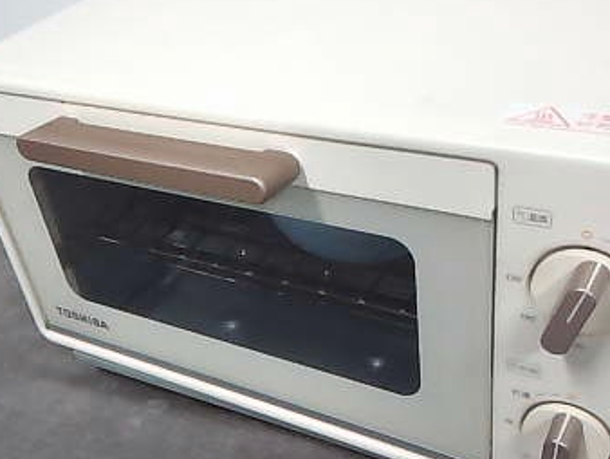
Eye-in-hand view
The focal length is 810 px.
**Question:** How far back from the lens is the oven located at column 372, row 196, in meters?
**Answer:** The depth is 0.318 m.

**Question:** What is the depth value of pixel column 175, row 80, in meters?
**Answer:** 0.371 m or so.

